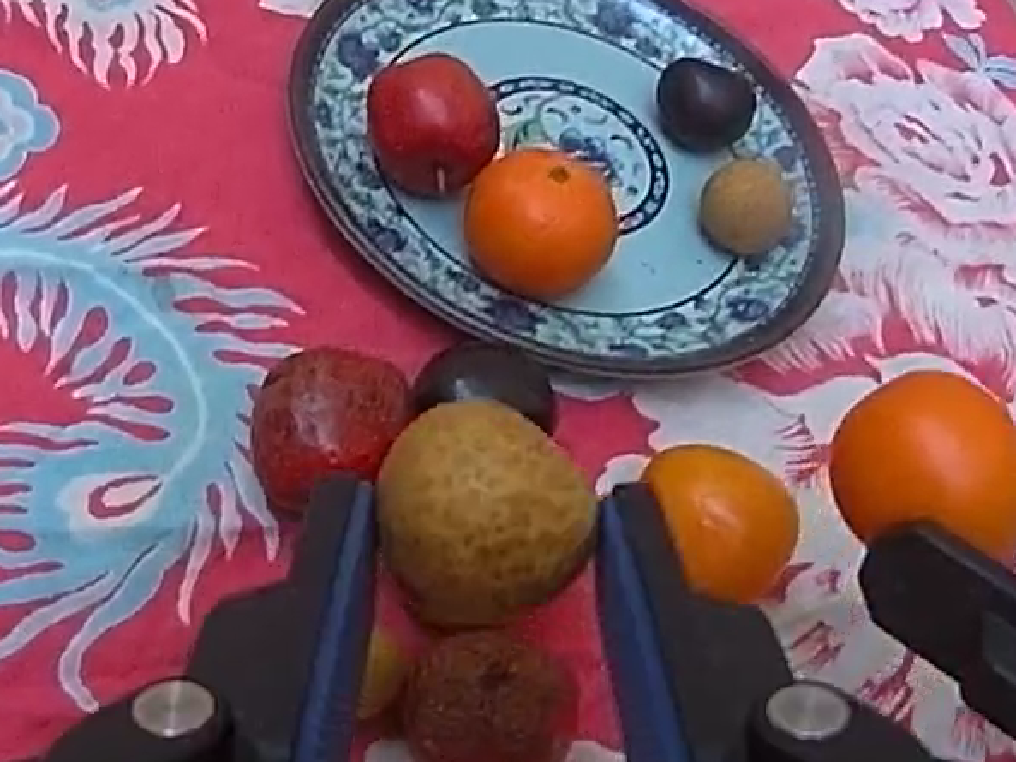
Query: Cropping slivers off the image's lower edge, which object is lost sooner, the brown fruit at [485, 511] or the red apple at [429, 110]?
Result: The brown fruit
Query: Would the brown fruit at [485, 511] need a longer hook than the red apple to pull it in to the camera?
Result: No
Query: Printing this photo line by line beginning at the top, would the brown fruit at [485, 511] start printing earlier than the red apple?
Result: No
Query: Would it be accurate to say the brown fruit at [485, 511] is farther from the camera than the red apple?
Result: No
